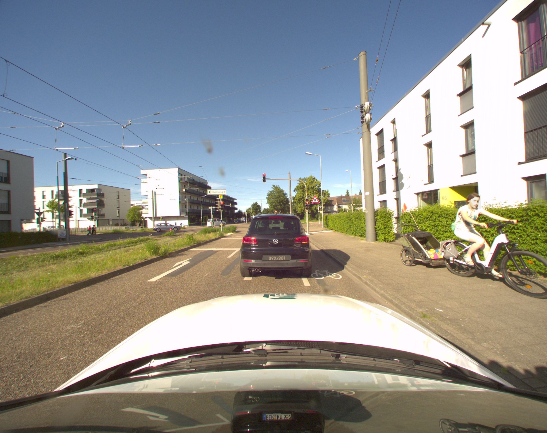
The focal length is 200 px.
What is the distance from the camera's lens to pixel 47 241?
2021cm

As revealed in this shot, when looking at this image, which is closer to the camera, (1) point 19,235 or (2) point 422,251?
(2) point 422,251

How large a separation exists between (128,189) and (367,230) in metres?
82.6

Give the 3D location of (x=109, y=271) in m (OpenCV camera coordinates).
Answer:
(-4.61, 1.51, 5.61)

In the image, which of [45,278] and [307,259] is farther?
[45,278]

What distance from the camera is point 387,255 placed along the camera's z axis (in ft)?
22.8

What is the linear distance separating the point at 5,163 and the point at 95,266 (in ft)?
85.3

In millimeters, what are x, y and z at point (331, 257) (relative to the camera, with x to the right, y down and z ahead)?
(2012, 1572, 7679)

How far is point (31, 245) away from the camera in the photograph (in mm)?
17863

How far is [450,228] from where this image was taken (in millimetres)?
4496

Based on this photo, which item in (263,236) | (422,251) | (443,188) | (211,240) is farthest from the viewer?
(211,240)

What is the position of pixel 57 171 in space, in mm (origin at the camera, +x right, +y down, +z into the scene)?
(-23208, -4568, 21637)

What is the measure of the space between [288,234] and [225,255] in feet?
15.1

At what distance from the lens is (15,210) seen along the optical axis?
805 inches

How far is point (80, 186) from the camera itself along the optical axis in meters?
59.3

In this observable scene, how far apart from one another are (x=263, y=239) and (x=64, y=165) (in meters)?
31.9

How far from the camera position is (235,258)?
305 inches

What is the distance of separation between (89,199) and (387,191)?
249 ft

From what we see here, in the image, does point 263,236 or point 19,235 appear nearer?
point 263,236

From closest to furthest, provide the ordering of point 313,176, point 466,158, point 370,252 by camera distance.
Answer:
1. point 370,252
2. point 466,158
3. point 313,176

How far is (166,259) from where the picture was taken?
773 centimetres

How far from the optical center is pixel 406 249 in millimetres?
5671

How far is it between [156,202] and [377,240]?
6048 cm
